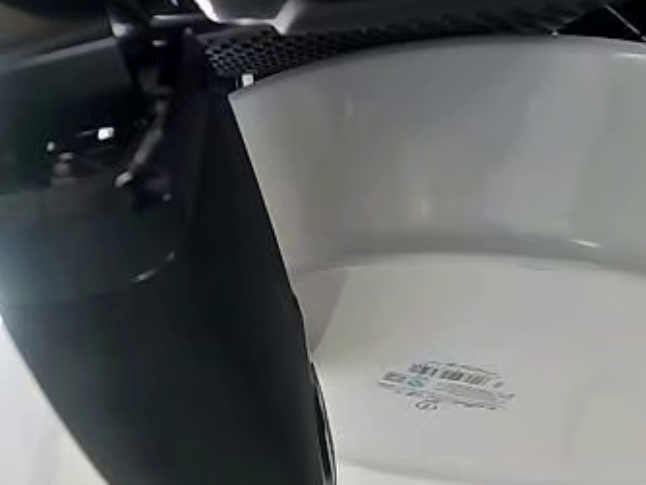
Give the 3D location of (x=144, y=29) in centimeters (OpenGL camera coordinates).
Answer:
(-1.9, 2.2, -5.9)

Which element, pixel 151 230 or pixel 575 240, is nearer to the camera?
pixel 151 230

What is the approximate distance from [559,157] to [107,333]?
0.275 ft

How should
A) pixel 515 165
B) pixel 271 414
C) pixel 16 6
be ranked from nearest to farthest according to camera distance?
pixel 16 6 → pixel 271 414 → pixel 515 165

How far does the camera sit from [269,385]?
76 mm

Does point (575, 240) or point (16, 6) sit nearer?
point (16, 6)

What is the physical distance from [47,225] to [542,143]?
0.085m

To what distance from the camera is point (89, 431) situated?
0.072 metres

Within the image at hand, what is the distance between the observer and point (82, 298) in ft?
0.199

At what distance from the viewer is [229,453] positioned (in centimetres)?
7.6

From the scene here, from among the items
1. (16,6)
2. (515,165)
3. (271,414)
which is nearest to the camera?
(16,6)

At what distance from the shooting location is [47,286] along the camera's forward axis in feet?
0.196

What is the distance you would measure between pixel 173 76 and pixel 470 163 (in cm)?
6.5

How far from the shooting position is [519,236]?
11.1 centimetres

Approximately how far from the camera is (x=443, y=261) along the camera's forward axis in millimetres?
114

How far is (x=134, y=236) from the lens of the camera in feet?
0.191

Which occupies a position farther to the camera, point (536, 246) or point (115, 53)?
point (536, 246)

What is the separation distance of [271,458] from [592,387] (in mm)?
99

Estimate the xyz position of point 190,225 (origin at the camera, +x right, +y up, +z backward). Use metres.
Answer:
(-0.014, 0.002, -0.060)

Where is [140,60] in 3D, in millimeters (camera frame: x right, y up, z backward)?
(-19, 19, -60)

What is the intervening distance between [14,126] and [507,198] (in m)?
0.084

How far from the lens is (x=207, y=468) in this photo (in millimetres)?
77

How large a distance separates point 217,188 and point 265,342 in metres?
0.022
